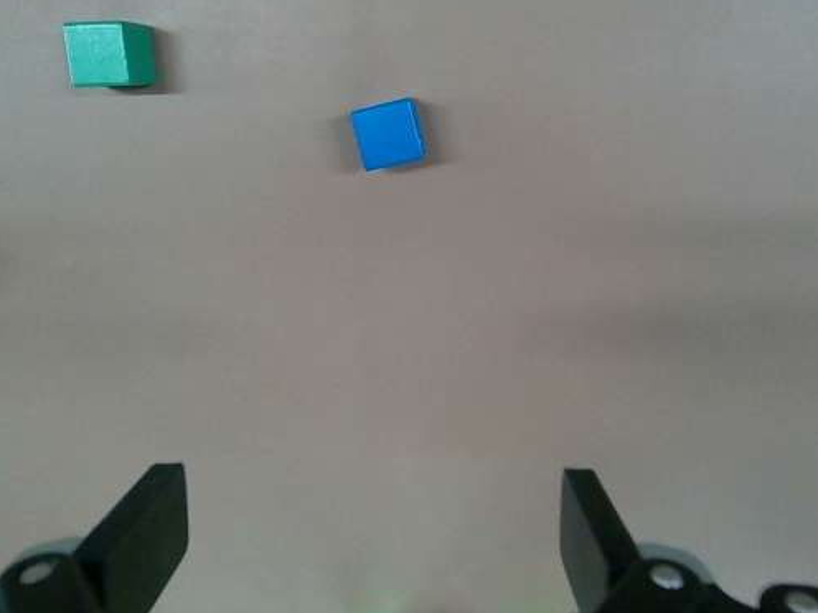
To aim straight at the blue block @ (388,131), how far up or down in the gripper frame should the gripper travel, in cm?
up: 11.4 cm

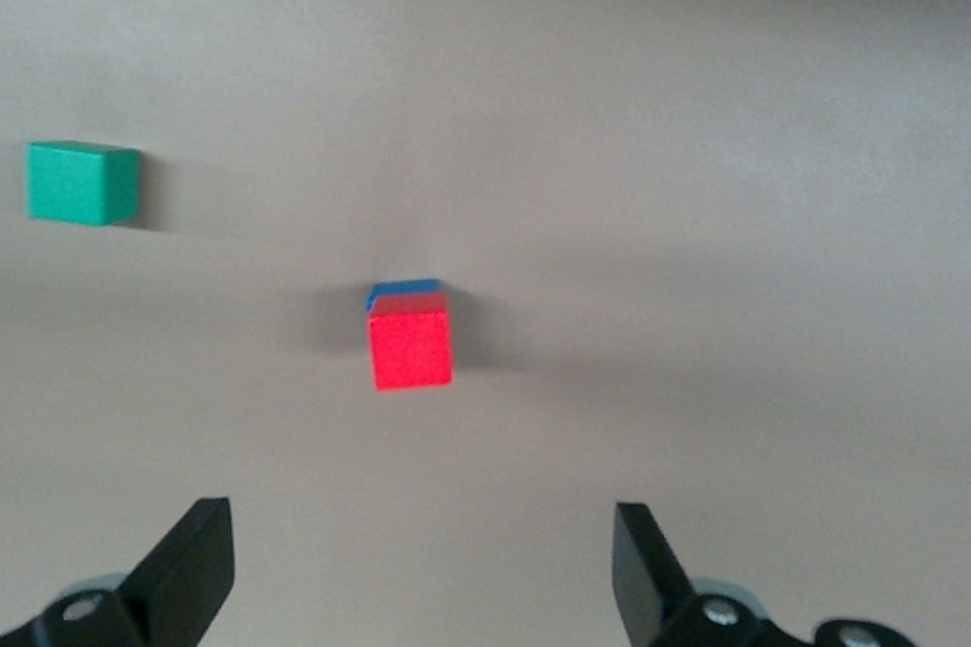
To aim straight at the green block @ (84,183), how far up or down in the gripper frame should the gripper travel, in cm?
up: 9.4 cm

